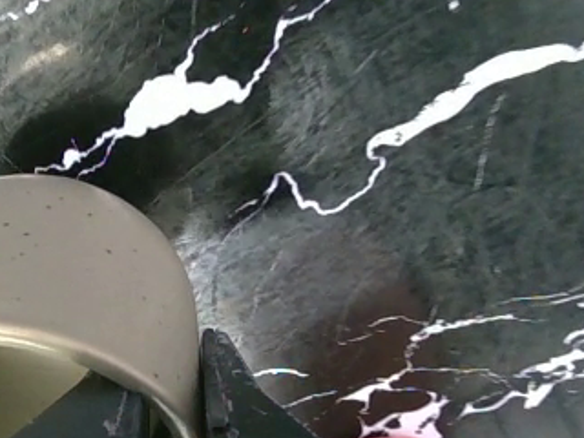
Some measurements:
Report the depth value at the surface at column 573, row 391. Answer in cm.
21.6 centimeters
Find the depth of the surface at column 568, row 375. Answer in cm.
21.2 centimeters
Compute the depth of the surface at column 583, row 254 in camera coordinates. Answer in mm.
193 millimeters
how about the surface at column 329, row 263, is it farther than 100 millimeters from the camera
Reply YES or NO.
YES
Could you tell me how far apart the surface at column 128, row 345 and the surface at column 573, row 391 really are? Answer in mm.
159 millimeters
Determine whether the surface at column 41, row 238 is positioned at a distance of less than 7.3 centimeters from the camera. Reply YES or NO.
NO
